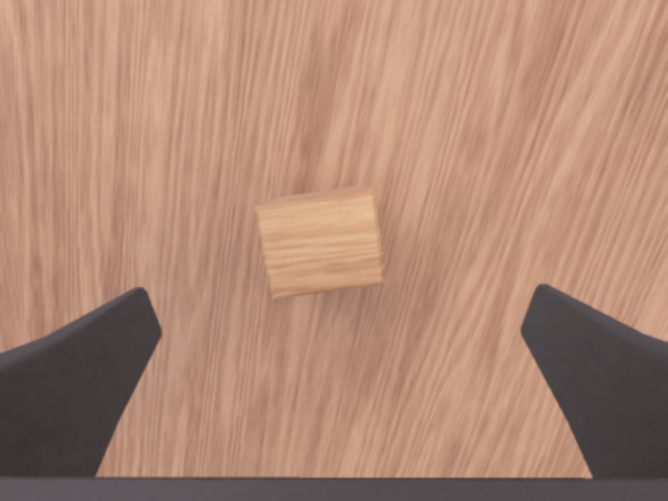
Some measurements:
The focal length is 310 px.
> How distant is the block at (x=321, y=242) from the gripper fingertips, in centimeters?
About 2.7 centimeters
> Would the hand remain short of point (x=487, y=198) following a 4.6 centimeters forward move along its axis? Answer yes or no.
Yes
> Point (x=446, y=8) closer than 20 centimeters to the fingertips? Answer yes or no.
Yes
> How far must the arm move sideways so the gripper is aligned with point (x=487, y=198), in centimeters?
6.9 centimeters right
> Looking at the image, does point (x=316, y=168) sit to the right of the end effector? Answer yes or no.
No
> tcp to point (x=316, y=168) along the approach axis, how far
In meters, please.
About 0.076 meters
